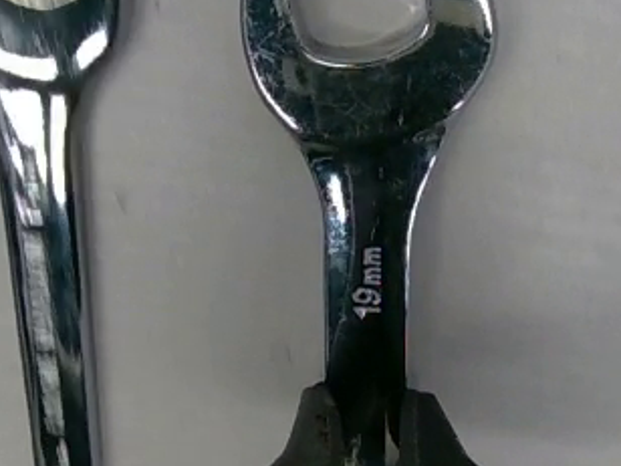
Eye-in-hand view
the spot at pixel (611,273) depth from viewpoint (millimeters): 139
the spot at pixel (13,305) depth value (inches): 6.0
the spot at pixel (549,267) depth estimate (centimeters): 14.0
